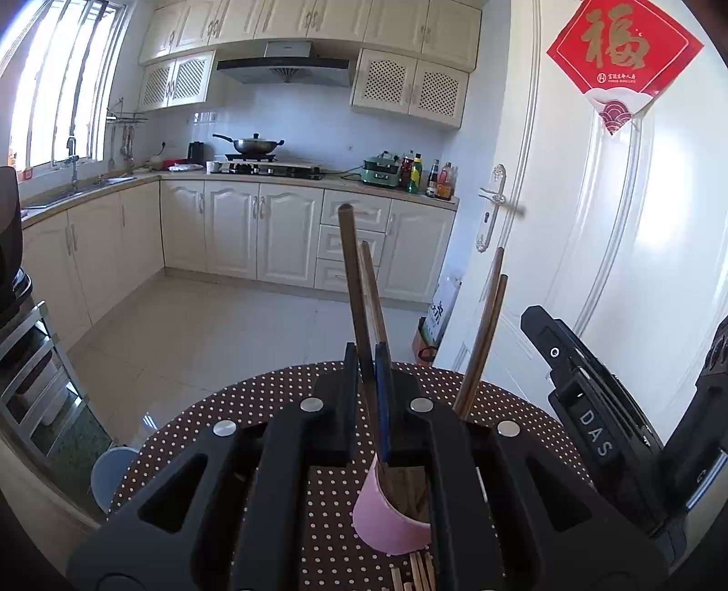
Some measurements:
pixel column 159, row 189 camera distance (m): 1.5
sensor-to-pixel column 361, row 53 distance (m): 1.4
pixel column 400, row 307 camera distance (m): 1.9
